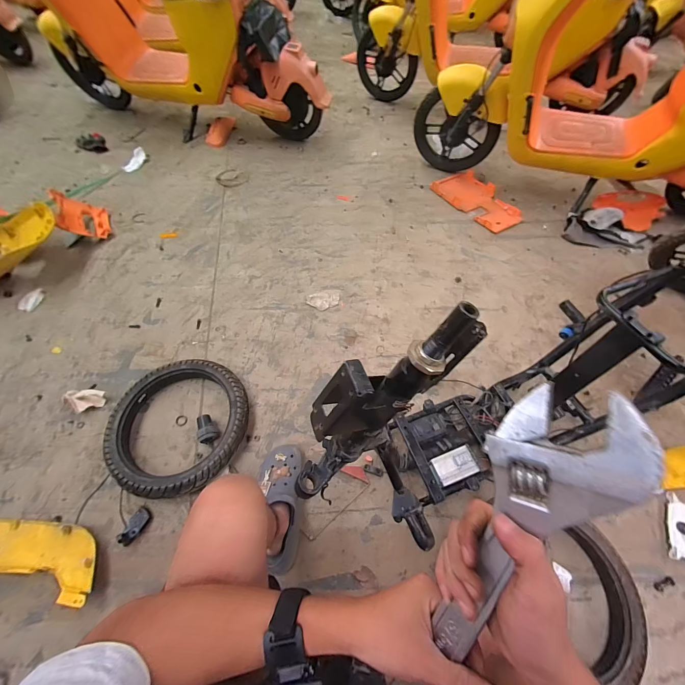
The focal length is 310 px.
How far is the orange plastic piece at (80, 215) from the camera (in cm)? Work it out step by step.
Endpoints: (48, 191), (111, 236)
Actual span ≈ 31.0 cm
Span in pixels = √((111 − 48)² + (236 − 191)²) = 77 px
Distance = focal length × actual span ÷ span in pixels = 310 × 31.0 ÷ 77 = 124.8 cm
